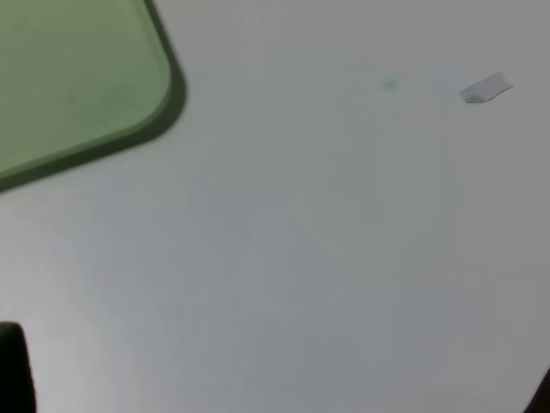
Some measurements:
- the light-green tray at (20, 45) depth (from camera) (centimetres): 39.6
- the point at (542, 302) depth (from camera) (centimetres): 34.4
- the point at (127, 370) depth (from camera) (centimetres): 33.3
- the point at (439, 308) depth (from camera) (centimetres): 34.3
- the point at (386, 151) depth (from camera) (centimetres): 37.4
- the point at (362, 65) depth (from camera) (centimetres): 39.3
